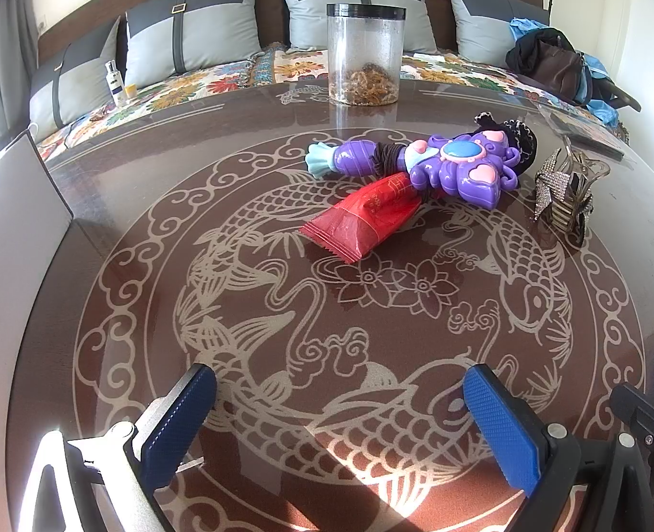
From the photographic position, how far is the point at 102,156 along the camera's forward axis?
0.907ft

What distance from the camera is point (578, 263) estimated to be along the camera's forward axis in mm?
144

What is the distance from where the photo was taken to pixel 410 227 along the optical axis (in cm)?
16.3

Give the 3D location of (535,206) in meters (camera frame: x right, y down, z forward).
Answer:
(0.149, -0.045, 0.172)

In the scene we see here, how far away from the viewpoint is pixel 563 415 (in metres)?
0.089

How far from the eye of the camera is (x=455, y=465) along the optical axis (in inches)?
3.36

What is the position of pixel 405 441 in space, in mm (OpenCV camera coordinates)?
(29, 65, 94)

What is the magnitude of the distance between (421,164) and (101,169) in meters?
0.327

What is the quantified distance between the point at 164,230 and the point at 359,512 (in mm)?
186

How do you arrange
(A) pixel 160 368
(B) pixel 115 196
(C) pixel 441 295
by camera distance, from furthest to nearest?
(B) pixel 115 196 → (C) pixel 441 295 → (A) pixel 160 368

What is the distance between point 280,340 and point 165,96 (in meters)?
0.828

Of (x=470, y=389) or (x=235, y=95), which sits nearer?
(x=470, y=389)

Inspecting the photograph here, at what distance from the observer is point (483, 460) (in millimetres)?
85

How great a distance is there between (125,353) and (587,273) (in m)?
0.276

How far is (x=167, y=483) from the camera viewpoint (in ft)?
0.198

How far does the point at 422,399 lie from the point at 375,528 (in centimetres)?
5.5

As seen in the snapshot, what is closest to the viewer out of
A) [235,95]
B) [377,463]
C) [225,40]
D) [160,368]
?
[377,463]

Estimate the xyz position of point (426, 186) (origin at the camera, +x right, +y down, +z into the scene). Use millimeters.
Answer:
(47, -39, 133)

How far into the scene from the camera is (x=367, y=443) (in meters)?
0.094

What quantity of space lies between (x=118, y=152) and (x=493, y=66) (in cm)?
128.6

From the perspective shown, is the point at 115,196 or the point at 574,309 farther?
the point at 115,196

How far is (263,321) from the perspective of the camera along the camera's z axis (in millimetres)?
129

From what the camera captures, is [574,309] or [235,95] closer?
[574,309]
